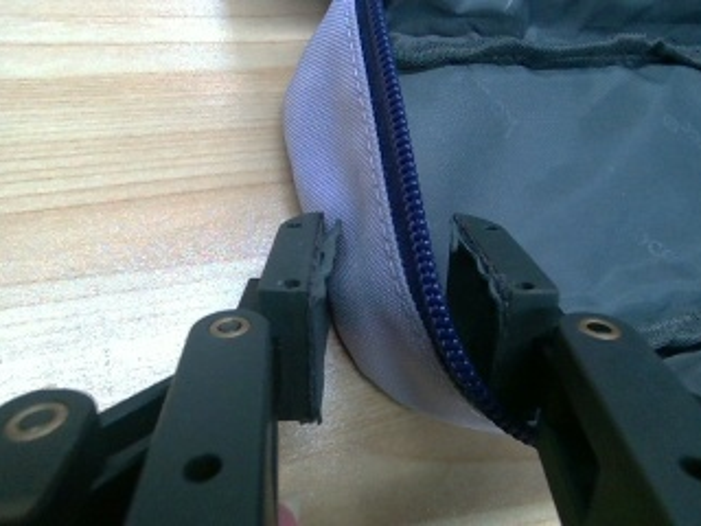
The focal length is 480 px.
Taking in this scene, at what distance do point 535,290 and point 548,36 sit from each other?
0.393 ft

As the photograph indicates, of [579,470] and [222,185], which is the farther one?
[222,185]

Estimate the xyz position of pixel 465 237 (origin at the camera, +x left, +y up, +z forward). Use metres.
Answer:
(-0.023, 0.005, 0.093)

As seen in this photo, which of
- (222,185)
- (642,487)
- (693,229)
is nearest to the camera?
(642,487)

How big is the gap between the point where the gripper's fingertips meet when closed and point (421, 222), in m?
0.031

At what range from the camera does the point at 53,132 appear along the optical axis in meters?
0.109

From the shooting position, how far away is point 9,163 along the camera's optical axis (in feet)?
0.341

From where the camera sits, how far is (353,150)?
0.088 meters

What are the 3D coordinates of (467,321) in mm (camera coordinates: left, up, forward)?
(-21, -11, 86)

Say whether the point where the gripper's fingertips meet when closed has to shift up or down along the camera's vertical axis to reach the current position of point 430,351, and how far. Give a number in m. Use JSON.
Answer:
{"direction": "down", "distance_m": 0.019}

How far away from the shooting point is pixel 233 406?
57 millimetres

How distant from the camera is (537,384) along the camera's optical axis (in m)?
0.076

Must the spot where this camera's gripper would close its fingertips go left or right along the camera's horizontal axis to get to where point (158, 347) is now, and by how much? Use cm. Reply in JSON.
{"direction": "left", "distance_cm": 4.5}

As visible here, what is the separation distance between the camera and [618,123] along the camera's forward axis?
0.144 meters

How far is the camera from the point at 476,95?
13.1 cm

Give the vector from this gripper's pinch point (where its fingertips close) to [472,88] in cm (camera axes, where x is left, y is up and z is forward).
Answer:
(-2.8, 4.4, 2.4)

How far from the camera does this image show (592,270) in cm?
11.8

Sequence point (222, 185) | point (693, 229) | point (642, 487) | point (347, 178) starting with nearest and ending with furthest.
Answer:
point (642, 487) < point (347, 178) < point (222, 185) < point (693, 229)

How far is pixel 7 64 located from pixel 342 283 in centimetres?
9.6

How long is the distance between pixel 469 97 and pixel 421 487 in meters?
0.099

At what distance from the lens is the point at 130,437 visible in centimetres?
6.3

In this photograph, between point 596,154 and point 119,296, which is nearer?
point 119,296

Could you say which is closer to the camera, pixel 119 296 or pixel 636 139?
pixel 119 296

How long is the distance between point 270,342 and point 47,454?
0.029m

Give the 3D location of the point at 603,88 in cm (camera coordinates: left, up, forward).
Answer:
(-8.1, 5.6, 15.0)

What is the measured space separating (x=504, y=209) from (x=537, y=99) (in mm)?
43
